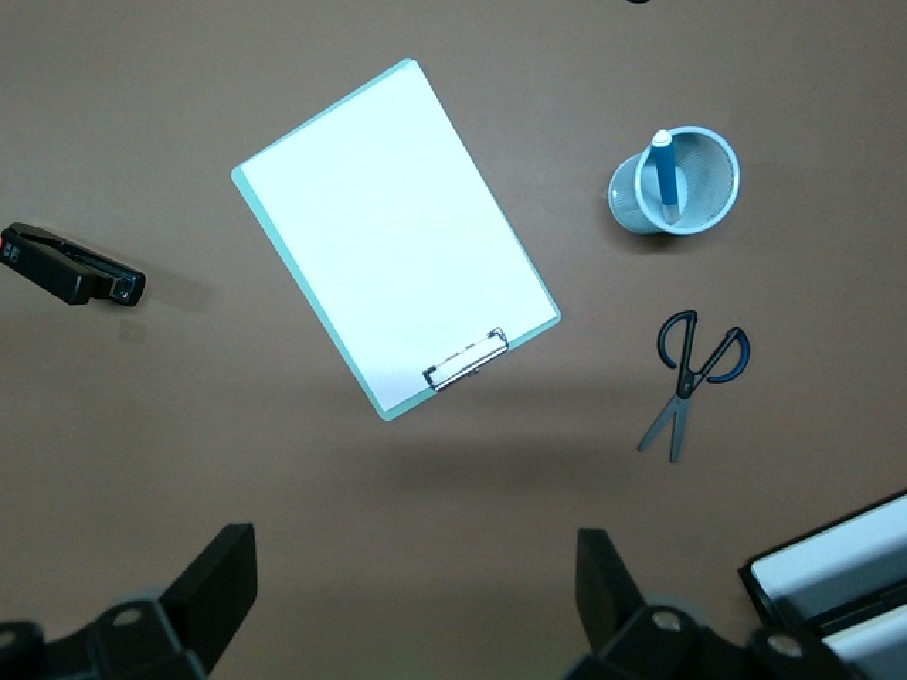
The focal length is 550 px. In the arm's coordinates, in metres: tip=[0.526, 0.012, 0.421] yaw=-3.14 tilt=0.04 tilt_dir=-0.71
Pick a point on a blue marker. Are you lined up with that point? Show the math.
Blue marker: at (662, 142)
Going straight down, the gripper lands at: (454, 363)
Gap right in the image ≈ 0.173 m
Gap up in the image ≈ 0.194 m
Image right, in the arm's axes = (cos(yaw), sin(yaw)) = (cos(-3.14), sin(-3.14)) = (-1.000, -0.002)
Image up, in the arm's axes = (-sin(yaw), cos(yaw)) = (0.002, -1.000)
Move = gap right * image right + gap up * image up = 0.173 * (-1.000, -0.002) + 0.194 * (0.002, -1.000) = (-0.173, -0.194) m
Target = tip + move = (0.526, 0.012) + (-0.173, -0.194) = (0.353, -0.182) m
Length of the move = sqrt((-0.173)^2 + (-0.194)^2) = 0.260 m
Lined up (within 0.02 m)? 0.260 >= 0.02, so no
